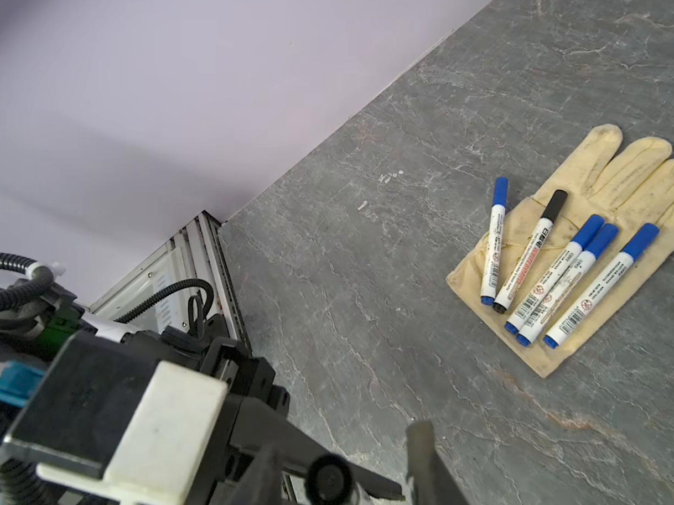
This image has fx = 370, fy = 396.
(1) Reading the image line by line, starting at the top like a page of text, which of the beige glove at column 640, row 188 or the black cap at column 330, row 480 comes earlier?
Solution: The beige glove.
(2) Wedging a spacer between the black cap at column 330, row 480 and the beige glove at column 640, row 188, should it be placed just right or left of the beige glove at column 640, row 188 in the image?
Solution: Left.
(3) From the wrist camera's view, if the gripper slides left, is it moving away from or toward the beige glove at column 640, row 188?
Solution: Away from.
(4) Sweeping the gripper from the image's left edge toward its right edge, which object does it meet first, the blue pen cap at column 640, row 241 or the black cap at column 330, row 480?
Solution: The black cap.
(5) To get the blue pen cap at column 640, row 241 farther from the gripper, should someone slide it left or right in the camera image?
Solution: Right.
